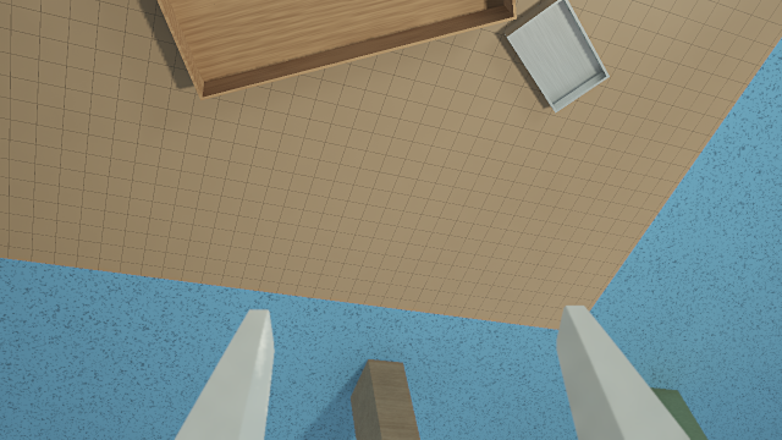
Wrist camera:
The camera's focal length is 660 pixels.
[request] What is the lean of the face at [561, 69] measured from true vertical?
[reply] 90°.
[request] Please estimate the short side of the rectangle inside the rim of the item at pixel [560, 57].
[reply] 42mm.
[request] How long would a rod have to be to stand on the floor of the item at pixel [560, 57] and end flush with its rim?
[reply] 8mm.
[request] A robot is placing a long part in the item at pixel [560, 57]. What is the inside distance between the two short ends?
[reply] 72mm.
